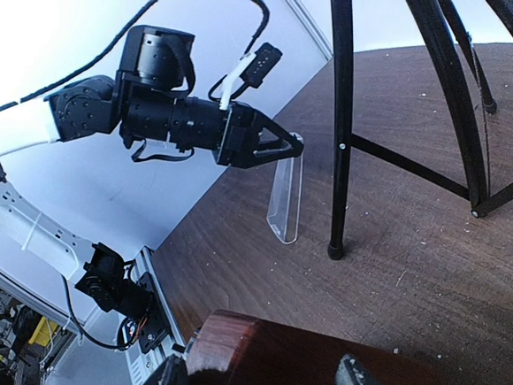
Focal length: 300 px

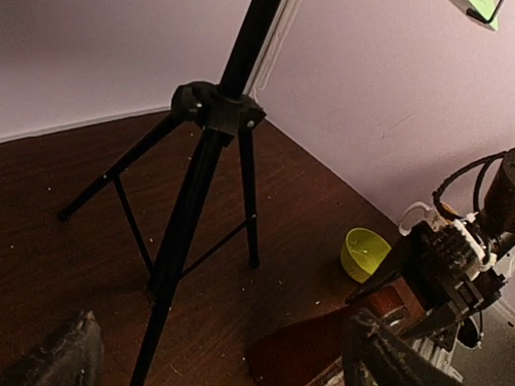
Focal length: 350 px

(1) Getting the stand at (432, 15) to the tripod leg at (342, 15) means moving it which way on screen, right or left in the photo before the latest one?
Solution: left
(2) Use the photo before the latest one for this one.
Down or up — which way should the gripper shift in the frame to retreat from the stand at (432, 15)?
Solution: down
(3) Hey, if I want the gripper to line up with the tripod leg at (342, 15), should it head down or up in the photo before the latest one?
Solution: up
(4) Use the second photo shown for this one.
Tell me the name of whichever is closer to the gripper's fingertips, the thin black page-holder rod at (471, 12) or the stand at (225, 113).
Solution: stand
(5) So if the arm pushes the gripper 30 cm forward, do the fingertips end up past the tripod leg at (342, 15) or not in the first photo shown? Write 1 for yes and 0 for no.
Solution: 1
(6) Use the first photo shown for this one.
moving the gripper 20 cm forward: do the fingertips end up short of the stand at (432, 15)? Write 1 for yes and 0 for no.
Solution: 0
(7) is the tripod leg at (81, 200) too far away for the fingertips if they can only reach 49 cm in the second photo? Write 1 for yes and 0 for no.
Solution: 0
